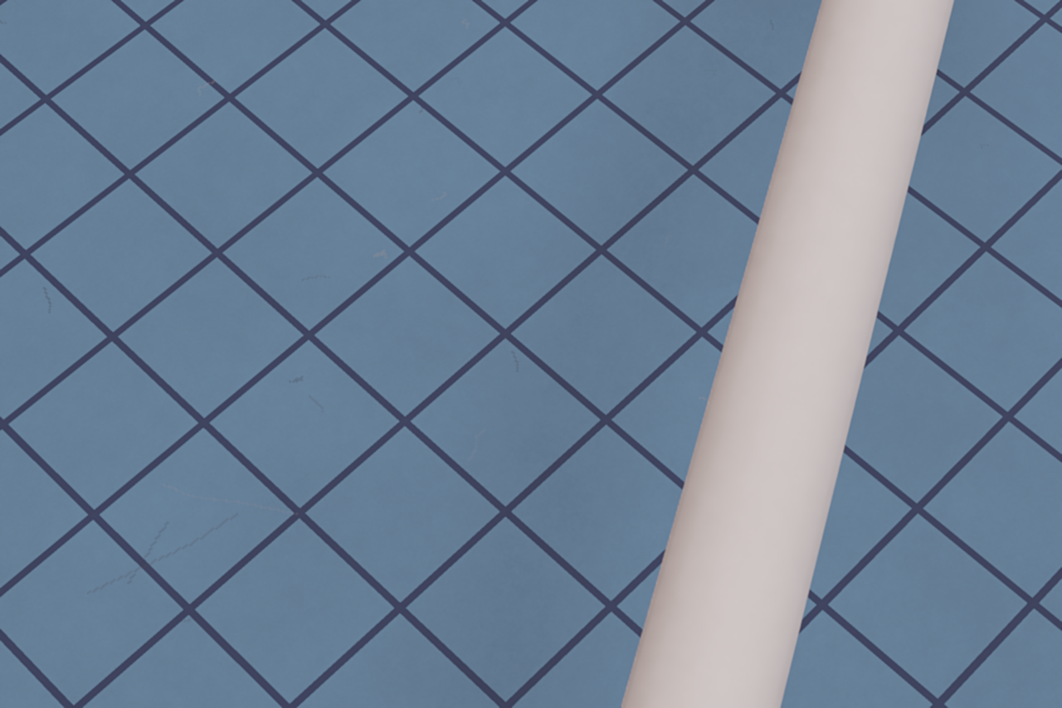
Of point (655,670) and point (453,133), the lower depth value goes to point (655,670).
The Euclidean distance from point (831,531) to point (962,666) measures 1.7 inches.
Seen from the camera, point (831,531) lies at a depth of 19.0 inches.
